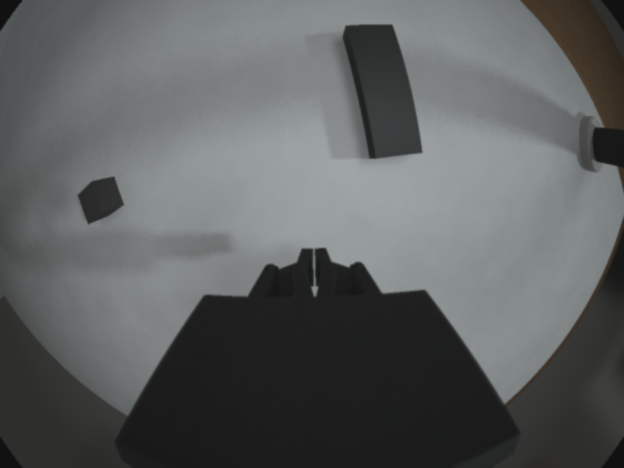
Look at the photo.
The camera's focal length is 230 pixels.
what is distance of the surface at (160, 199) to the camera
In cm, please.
18.7 centimeters
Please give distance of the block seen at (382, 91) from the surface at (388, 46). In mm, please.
41 millimeters
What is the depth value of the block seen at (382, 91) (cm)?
14.1 centimeters
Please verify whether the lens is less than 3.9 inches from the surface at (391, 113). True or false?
False
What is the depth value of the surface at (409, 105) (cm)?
14.4 centimeters
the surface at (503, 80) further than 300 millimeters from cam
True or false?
False
